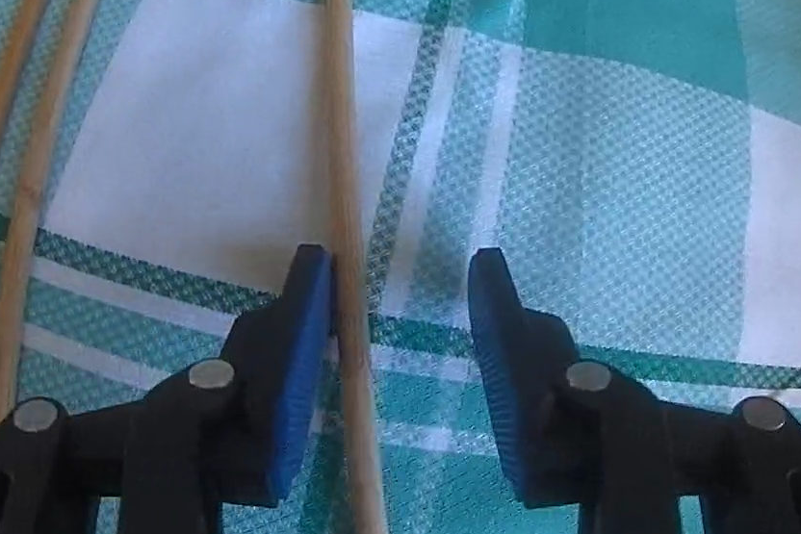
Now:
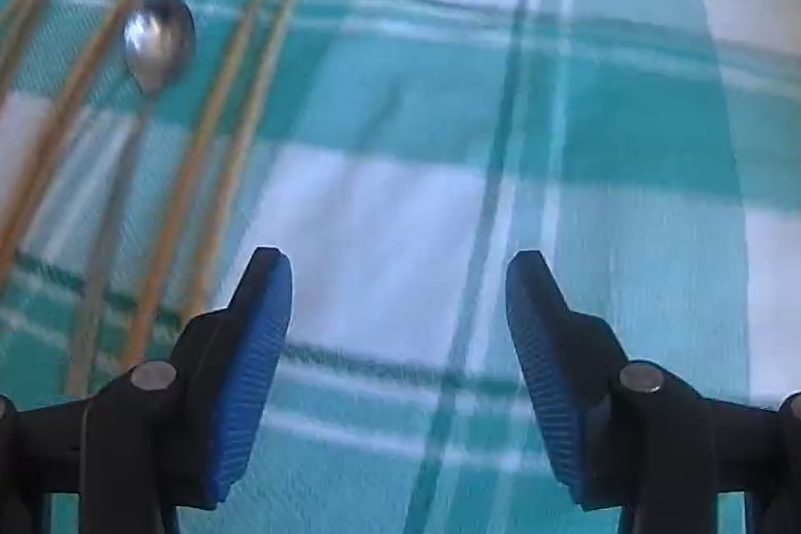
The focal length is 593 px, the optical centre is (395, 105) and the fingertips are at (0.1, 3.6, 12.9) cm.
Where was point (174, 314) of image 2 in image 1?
[1, 214]
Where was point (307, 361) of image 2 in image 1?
[166, 286]
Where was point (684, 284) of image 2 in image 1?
[672, 201]
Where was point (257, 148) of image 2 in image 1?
out of view
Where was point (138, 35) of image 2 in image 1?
out of view
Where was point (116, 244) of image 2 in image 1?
out of view
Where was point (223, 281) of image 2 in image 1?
[63, 168]
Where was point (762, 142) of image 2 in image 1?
[770, 27]
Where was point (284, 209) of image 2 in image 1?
[145, 65]
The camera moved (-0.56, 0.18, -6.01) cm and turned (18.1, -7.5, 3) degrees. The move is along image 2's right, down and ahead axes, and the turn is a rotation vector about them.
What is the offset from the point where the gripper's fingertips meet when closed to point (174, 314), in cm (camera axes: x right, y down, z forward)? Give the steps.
Same point in image 1: (1, 214)
Lens distortion: noticeable, but triangulation still works here
Without the rotation = (1, 214) rotated by (-18.1, 7.5, -3) degrees = (78, 430)
Parallax in y = 430 - 314 = 116 px
Pixels from centre = 430 - 105 = 325 px
Depth = (focal length × move down - pixels from centre × move ahead) / parallax = (593 × 0.18 - 325 × (-6.01)) / 116 = (106.74 - (-1953.25)) / 116 = 2059.99 / 116 = 17.8 cm
Right of the camera ≈ -7.3 cm
Down from the camera ≈ 6.9 cm
From the fingertips = (right, down, depth) - fingertips = (-7.3, 6.9, 17.8) - (0.1, 3.6, 12.9) = (-7.4, 3.3, 4.9) cm
If I closed now, would that point be between the fingertips? no
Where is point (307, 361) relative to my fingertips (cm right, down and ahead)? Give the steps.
Same point in image 1: (166, 286)
Lens distortion: noticeable, but triangulation still works here
Without the rotation = (166, 286) rotated by (-18.1, 7.5, -3) degrees = (238, 519)
Parallax in y = 519 - 361 = 158 px
Pixels from centre = 519 - 105 = 414 px
Depth = (focal length × move down - pixels from centre × move ahead) / parallax = (593 × 0.18 - 414 × (-6.01)) / 158 = (106.74 - (-2488.14)) / 158 = 2594.88 / 158 = 16.4 cm
Right of the camera ≈ -2.6 cm
Down from the camera ≈ 7.7 cm
From the fingertips = (right, down, depth) - fingertips = (-2.6, 7.7, 16.4) - (0.1, 3.6, 12.9) = (-2.7, 4.1, 3.5) cm
If I closed now, would that point be between the fingertips? no
